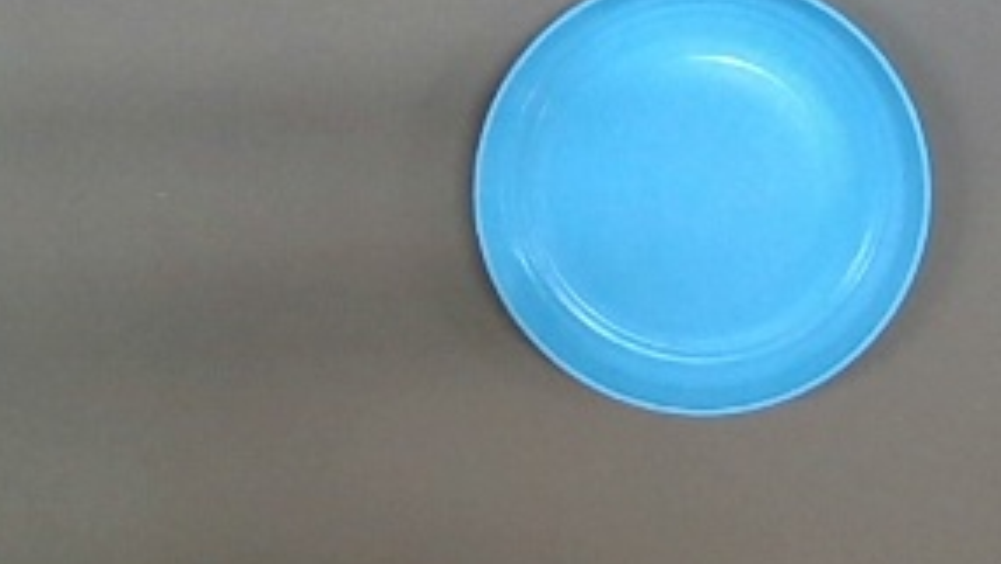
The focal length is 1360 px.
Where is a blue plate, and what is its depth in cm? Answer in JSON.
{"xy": [705, 148], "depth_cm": 60.2}
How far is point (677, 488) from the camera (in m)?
0.63
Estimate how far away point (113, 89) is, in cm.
60.7
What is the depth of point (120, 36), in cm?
60.3
